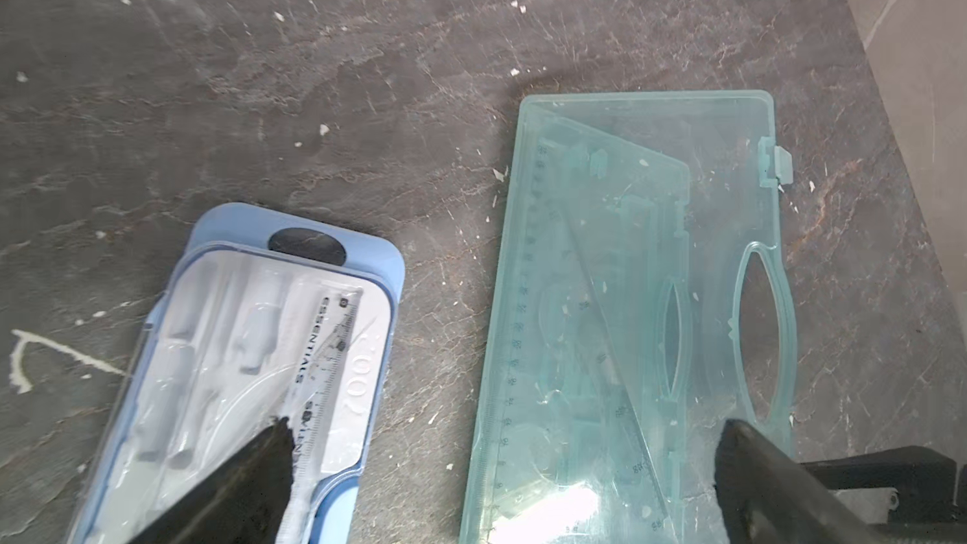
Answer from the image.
The gap between the jaw tips and the teal translucent board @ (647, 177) is about 28.1 centimeters.
